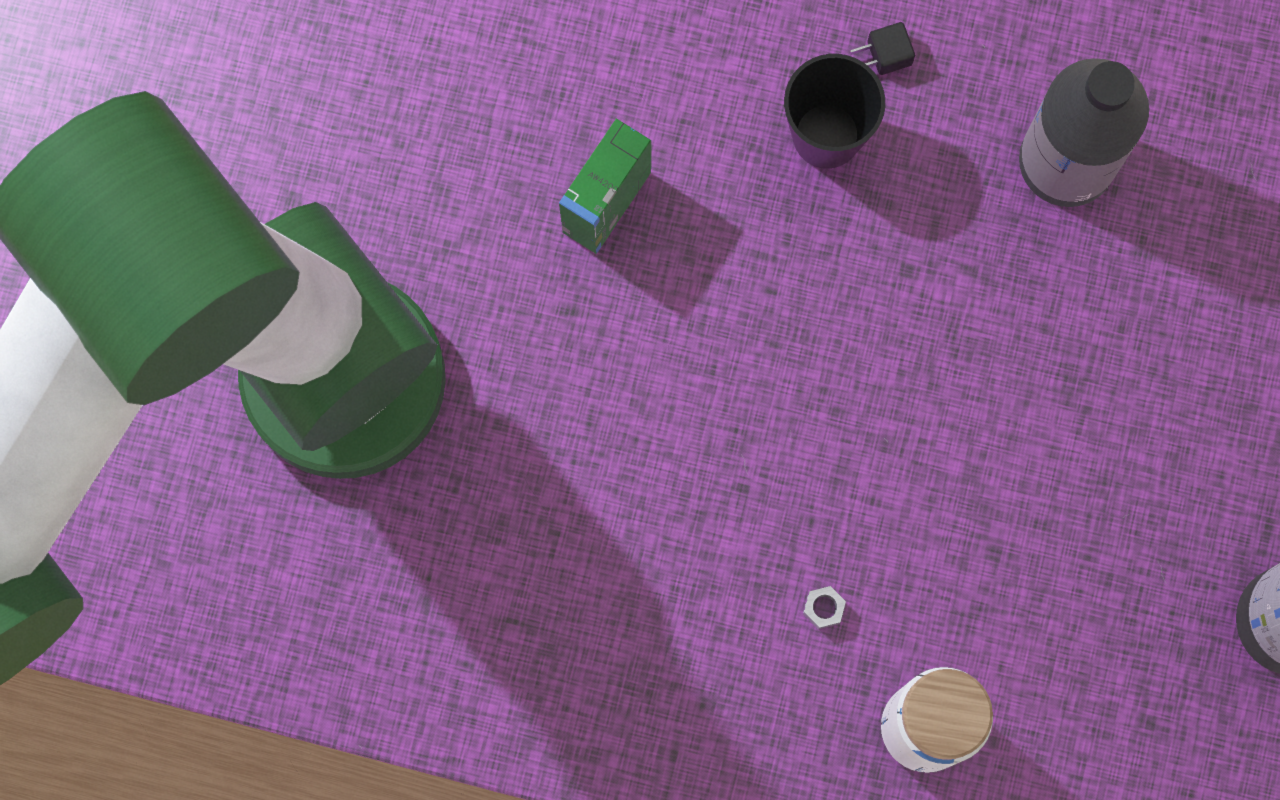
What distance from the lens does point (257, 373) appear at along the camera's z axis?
155.3cm

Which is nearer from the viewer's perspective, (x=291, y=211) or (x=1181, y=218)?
(x=291, y=211)

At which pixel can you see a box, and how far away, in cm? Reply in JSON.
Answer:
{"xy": [606, 186], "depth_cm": 177.3}

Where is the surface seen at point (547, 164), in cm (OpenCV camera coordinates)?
(-6.6, -16.8, 186.2)

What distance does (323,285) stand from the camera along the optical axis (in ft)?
5.000

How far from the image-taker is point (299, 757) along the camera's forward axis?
105.35 inches

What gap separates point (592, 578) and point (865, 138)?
35.7 cm

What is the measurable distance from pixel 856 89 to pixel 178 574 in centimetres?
58.1

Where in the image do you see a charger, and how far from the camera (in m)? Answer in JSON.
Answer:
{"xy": [889, 48], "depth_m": 1.853}

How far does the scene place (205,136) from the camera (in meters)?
1.866

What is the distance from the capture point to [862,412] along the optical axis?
1828mm

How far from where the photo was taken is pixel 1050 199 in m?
1.847

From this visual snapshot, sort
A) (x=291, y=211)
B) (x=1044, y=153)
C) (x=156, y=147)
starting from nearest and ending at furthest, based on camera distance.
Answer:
(x=156, y=147) → (x=291, y=211) → (x=1044, y=153)

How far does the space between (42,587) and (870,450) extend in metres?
0.628

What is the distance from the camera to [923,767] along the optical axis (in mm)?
1727

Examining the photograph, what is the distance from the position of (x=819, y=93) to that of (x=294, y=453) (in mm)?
448

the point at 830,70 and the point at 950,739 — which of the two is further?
the point at 830,70

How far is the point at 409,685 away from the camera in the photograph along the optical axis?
1.793 meters

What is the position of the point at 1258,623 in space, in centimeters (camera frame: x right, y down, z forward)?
(41.3, 14.9, 173.7)
